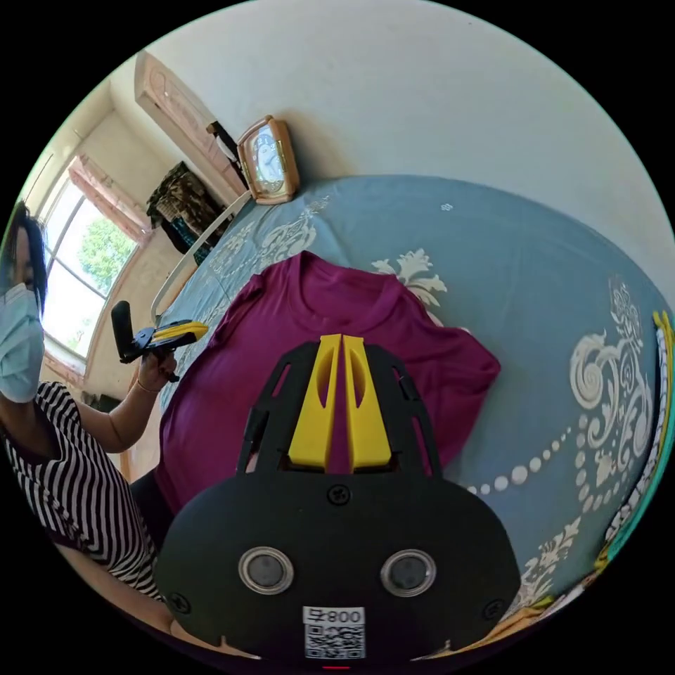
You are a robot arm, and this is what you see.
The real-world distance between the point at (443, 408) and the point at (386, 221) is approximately 36 centimetres.
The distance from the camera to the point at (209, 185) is 130 centimetres.
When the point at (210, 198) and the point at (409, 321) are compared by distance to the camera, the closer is the point at (409, 321).
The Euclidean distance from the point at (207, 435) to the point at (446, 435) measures 40 centimetres.
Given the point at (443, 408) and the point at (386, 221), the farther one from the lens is the point at (386, 221).
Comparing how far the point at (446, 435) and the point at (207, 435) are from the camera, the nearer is the point at (446, 435).
